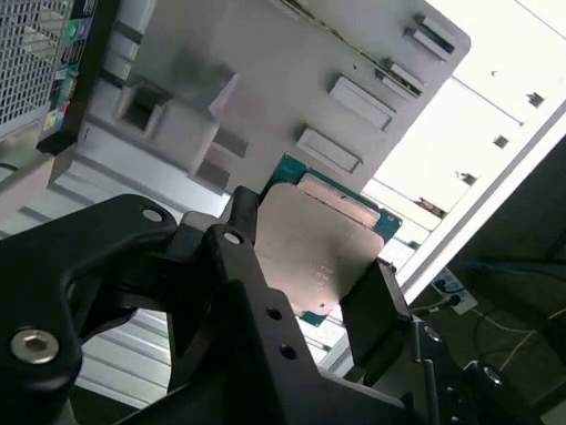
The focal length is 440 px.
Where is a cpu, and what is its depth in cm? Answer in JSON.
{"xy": [317, 250], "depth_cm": 14.9}
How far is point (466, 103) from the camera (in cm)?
36.0
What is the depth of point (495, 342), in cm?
151.6
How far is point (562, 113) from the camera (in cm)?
35.8
